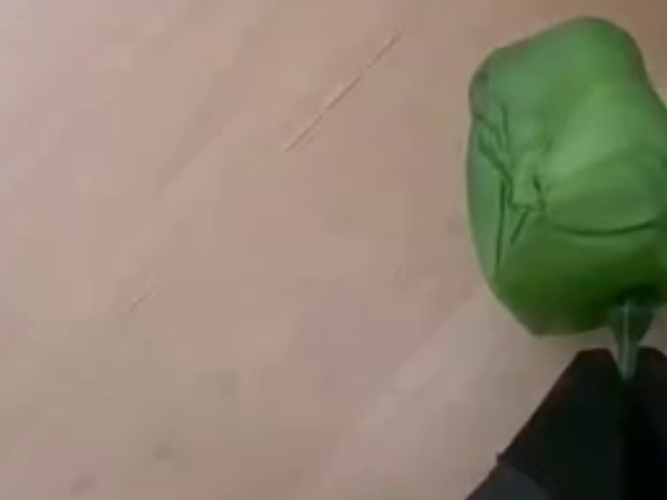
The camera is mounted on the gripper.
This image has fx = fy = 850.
- Say which is nearer to the lens: the point at x=265, y=61 or the point at x=547, y=121. Reply in plain English.
- The closer one is the point at x=547, y=121.
- If I'm looking through this camera, how far away is the point at x=595, y=239? No need to be exact. Reply in plain English.
- It's 9 centimeters away.
- the depth at the point at x=336, y=187? No need to be exact. Reply in plain English.
- About 13 centimeters.
